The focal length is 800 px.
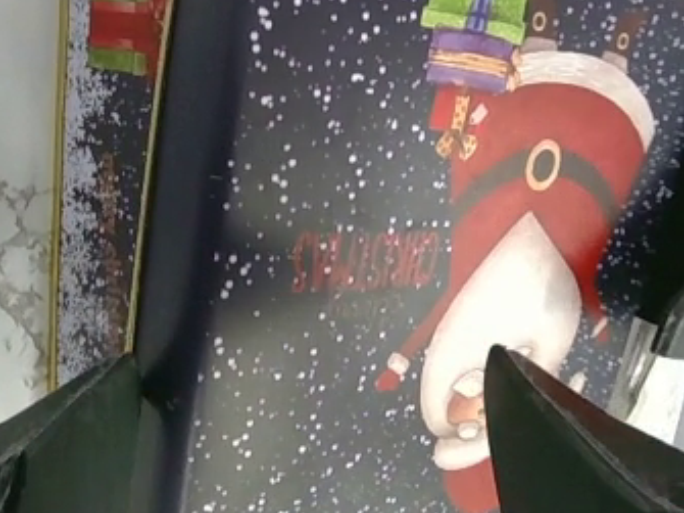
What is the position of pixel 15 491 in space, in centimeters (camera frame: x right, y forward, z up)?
(-3.6, 8.7, -2.6)

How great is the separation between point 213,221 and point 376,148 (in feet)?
0.123

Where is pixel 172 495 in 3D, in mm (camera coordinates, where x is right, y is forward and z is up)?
(-32, 151, -46)

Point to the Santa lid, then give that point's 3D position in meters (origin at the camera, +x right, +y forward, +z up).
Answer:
(407, 240), at (0.014, 0.170, 0.003)

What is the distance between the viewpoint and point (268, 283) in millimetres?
148

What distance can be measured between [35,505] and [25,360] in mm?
97

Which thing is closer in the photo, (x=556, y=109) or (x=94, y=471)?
(x=94, y=471)

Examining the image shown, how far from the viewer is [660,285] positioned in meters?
0.264

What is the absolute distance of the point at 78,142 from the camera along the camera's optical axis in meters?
0.166

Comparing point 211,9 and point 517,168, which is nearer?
point 211,9

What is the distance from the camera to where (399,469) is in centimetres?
19.7

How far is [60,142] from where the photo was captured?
0.173 m

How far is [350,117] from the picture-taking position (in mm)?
148

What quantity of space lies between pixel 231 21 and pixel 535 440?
0.256 ft

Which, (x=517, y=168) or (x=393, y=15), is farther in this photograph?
(x=517, y=168)

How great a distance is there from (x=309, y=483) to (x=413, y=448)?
0.110ft

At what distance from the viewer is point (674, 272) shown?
266mm

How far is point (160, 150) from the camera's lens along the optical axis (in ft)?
0.459
